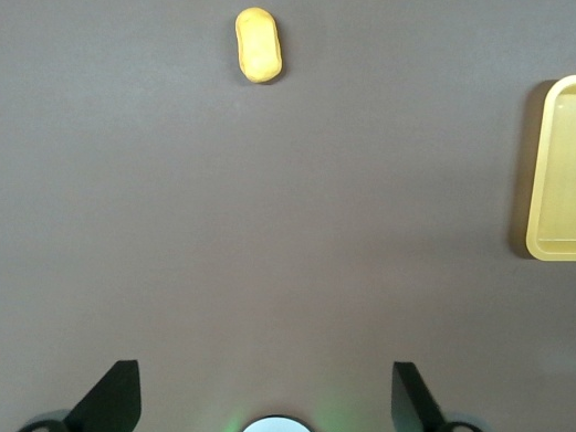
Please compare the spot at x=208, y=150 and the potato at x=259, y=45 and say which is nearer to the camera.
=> The potato at x=259, y=45, it seems.
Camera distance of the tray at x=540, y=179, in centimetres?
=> I'd estimate 60.5 cm.
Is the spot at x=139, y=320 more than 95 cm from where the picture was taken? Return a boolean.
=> False
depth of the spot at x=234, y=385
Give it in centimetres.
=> It's about 70.9 cm away.
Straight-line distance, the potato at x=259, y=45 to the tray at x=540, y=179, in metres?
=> Around 0.432 m.
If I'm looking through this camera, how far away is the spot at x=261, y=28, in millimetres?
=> It's about 539 mm away.
